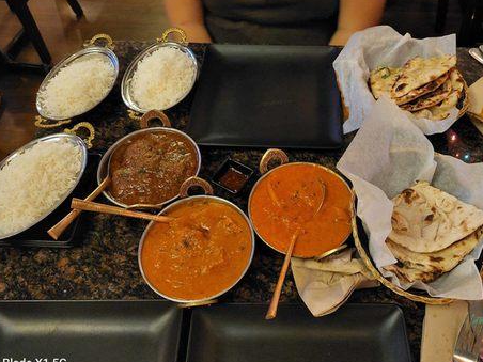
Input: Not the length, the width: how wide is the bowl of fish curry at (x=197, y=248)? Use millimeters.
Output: 150 mm
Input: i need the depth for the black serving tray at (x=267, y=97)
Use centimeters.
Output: 99 cm
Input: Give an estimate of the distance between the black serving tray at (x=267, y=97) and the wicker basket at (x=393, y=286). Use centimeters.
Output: 40 cm
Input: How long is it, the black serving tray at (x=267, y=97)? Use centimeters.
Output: 23 cm
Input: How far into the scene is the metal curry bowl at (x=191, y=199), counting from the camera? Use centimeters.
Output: 84 cm
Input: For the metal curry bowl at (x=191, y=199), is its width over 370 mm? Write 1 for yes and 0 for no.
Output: 0
